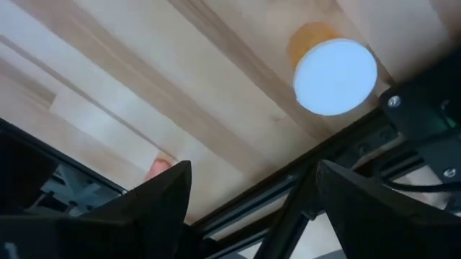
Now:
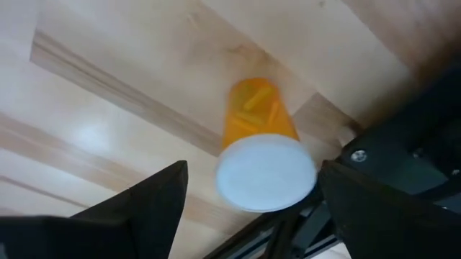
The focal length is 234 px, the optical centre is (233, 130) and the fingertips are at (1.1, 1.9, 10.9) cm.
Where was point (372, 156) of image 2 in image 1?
[405, 103]
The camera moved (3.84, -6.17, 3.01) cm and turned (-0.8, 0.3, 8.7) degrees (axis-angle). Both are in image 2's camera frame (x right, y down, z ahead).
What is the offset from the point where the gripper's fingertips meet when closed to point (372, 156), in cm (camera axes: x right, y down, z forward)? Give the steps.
In image 1: (405, 103)
Lens distortion: small
Without the rotation = (405, 103) rotated by (0.8, -0.3, -8.7) degrees = (397, 74)
Shift in y = 74 - 156 = -82 px
Pixels from centre = 74 - 130 = -56 px
Depth = (focal length * move down - pixels from centre * move ahead) / shift = (234 * (-6.17) - (-56) * 3.01) / (-82) = (-1443.78 - (-168.56)) / (-82) = -1275.22 / (-82) = 15.6 cm
Right of the camera = (x - centre x) * depth / focal length = (372 - 233) * 15.6 / 234 = 9.3 cm
Down from the camera = (y - centre y) * depth / focal length = (156 - 130) * 15.6 / 234 = 1.7 cm
From the fingertips = (right, down, depth) - fingertips = (9.3, 1.7, 15.6) - (1.1, 1.9, 10.9) = (8.2, -0.2, 4.7) cm
Would closing now pinch that exact spot? no
